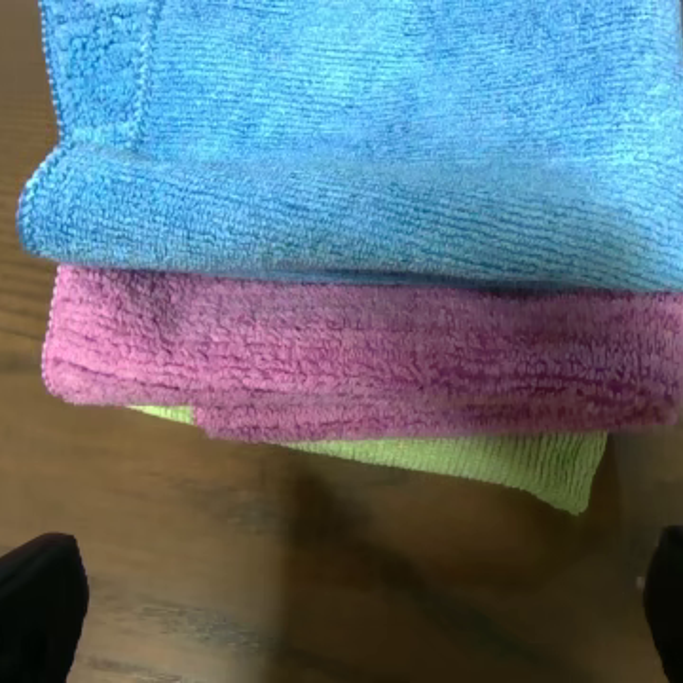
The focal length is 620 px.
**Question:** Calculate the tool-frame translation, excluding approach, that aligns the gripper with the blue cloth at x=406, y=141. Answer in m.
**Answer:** The alignment correction needed for the blue cloth at x=406, y=141 in gripper coordinates is 0.013 m to the right and 0.051 m up.

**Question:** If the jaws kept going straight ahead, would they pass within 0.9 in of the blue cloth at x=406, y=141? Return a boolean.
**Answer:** false

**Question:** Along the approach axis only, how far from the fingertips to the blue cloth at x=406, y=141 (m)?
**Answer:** The blue cloth at x=406, y=141: 0.077 m.

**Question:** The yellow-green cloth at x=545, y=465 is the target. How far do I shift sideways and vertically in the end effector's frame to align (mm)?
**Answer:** You'd move 51 mm to the right and 28 mm down.

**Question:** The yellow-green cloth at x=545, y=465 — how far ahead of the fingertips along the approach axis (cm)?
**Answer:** 6.0 cm ahead.

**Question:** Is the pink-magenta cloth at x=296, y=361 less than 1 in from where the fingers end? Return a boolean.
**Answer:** false

